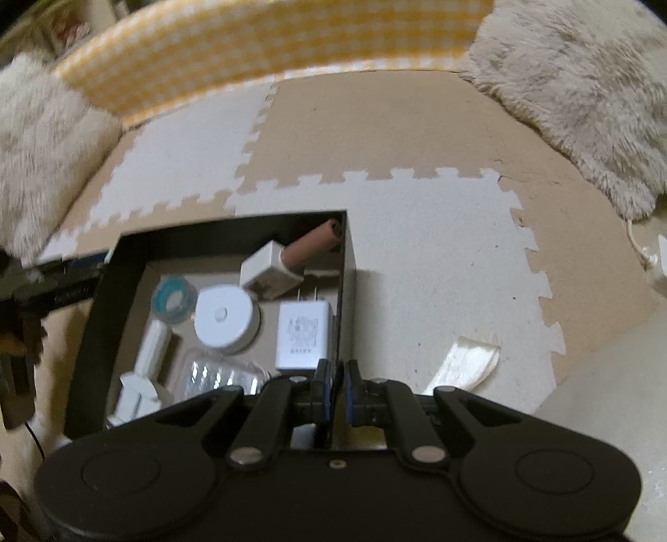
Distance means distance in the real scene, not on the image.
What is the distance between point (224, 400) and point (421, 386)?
0.499ft

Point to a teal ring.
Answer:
(173, 298)

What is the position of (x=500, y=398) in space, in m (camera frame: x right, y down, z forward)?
(0.111, 0.076, 0.185)

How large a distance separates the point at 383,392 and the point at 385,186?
0.236 m

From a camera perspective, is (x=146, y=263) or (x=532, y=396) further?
(x=146, y=263)

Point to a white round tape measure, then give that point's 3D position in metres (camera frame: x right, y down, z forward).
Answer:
(225, 317), at (-0.086, 0.021, 0.221)

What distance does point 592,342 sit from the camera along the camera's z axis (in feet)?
0.620

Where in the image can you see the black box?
(100, 292)

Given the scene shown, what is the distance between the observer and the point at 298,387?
9.6cm

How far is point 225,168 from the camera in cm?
34.4

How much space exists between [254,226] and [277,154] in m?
0.176

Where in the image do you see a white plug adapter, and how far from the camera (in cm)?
(304, 336), 19.9 cm

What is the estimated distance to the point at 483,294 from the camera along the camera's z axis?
22.3cm

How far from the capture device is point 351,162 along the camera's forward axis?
313mm

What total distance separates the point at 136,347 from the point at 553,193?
1.447ft

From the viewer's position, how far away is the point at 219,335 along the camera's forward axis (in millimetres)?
215

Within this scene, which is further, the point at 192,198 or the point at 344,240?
the point at 192,198

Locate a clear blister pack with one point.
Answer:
(221, 375)

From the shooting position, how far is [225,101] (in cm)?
45.0

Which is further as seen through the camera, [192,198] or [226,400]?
[192,198]

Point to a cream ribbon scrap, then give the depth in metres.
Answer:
(467,363), 0.187 metres

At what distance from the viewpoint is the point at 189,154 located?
380 mm

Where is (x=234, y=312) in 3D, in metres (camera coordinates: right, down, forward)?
(-0.079, 0.017, 0.221)
